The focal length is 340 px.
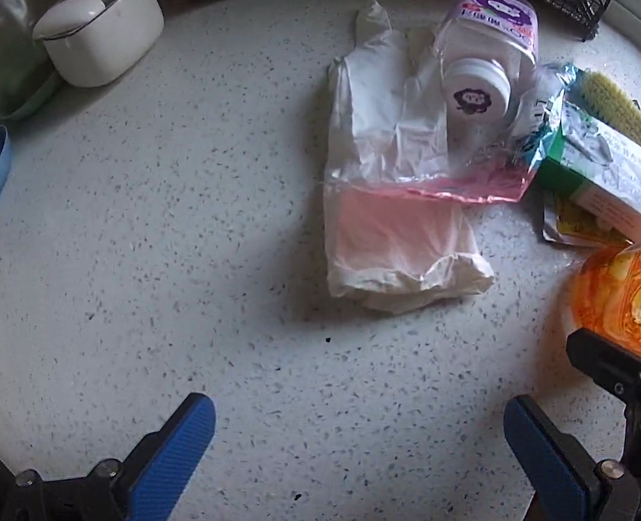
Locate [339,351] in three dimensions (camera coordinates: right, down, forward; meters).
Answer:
(0.008, 0.040, 0.146)

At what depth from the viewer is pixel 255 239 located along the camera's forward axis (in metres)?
0.16

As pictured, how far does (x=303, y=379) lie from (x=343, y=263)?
0.05 m

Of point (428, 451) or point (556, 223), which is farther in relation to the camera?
point (556, 223)

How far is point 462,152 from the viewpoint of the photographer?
16.8cm

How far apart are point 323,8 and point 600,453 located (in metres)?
0.36

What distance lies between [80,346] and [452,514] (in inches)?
8.35

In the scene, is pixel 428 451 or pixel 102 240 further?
pixel 102 240

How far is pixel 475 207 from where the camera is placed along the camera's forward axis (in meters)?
0.16

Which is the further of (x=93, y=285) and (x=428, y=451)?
(x=93, y=285)

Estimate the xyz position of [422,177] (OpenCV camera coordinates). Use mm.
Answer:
(49, -42, 160)

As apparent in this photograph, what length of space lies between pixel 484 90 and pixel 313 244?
12.0 centimetres

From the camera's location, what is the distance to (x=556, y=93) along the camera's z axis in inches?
5.71

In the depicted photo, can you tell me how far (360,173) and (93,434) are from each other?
0.634 feet

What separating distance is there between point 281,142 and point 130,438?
173 mm

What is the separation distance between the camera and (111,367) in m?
0.15

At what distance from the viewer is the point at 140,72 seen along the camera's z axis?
205mm

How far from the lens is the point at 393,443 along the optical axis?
0.13 metres

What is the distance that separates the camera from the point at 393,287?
0.433 feet

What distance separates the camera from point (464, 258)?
13.6 cm

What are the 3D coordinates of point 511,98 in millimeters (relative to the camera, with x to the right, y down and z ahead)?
(104, -96, 156)
